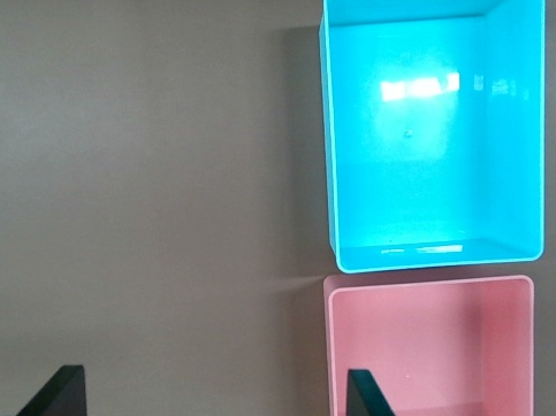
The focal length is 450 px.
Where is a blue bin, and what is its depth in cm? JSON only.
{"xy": [329, 123], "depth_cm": 51.5}
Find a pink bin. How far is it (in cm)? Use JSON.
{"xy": [420, 399], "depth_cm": 63.1}
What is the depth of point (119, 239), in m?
0.614
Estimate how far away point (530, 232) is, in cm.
53.1
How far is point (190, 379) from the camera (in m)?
0.633
